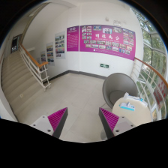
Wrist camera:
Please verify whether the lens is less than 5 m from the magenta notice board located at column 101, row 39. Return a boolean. True
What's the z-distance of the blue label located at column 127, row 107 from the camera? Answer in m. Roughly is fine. ~0.54 m.
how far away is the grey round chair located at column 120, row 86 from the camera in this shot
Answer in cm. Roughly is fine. ~125 cm.
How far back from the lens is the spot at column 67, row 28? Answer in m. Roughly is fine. ~2.02 m.
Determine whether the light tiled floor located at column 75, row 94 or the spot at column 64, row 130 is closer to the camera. The spot at column 64, row 130.
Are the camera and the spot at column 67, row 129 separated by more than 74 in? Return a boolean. False
